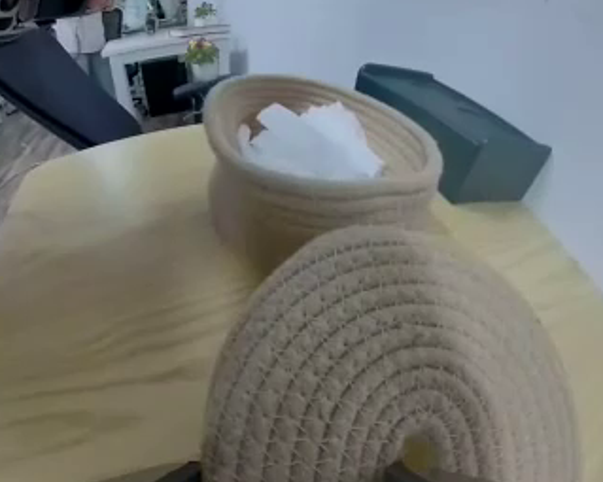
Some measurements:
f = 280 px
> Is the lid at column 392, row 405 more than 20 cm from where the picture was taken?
no
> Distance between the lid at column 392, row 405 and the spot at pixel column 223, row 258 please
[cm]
16.4
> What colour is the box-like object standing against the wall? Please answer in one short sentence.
The box-like object is dark green.
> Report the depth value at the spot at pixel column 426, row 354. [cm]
8.7
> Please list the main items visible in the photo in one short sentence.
The photo shows a woven basket holding white paper-like pieces, a round woven lid, a dark green box-like object, a wooden table and a potted plant in the background.
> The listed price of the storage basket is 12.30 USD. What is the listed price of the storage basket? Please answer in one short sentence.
The listed price of the storage basket is 12.30 USD.
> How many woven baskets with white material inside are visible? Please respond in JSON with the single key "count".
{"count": 1}
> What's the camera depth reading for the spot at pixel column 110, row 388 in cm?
13.3
